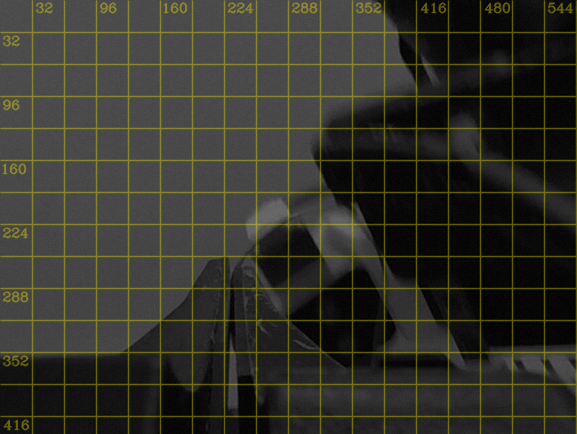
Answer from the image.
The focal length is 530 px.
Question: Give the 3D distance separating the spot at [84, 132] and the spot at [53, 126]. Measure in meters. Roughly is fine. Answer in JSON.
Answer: {"answer_m": 0.04}

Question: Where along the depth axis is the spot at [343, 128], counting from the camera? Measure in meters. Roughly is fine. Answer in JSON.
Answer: {"answer_m": 0.14}

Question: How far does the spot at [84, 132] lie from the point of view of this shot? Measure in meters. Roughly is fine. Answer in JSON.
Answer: {"answer_m": 0.56}

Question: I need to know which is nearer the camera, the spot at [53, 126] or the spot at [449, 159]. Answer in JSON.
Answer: {"answer": "spot at [449, 159]"}

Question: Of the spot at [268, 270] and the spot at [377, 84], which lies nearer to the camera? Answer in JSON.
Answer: {"answer": "spot at [268, 270]"}

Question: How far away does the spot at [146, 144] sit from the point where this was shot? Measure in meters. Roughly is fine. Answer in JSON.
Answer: {"answer_m": 0.56}

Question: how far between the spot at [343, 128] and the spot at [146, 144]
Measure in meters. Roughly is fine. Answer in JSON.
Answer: {"answer_m": 0.46}

